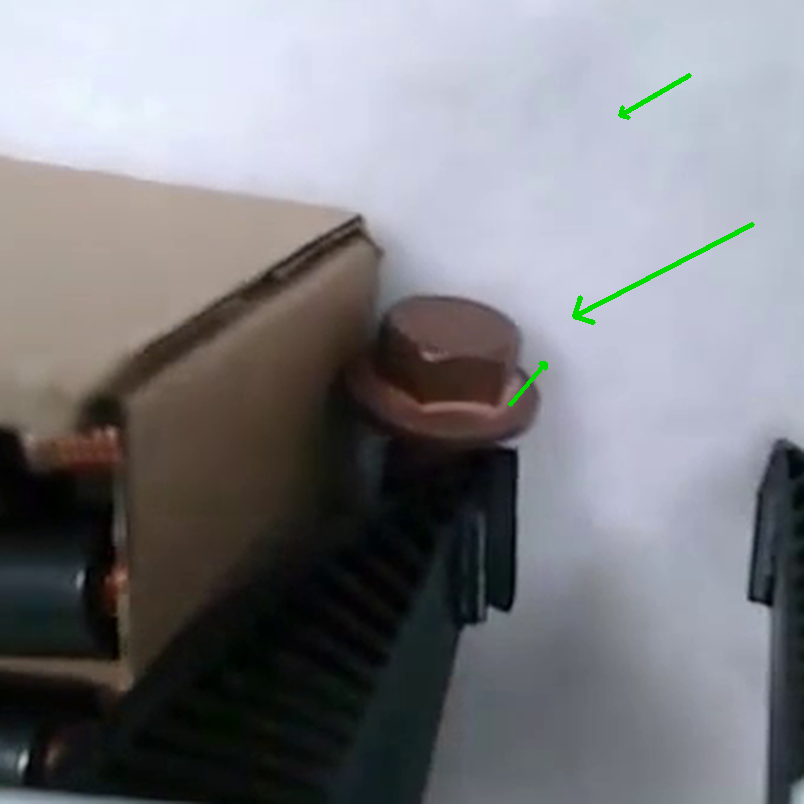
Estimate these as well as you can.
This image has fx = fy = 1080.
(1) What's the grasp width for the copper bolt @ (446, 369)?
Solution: 2.0 centimetres
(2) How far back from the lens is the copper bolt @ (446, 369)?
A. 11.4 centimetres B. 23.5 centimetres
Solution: A
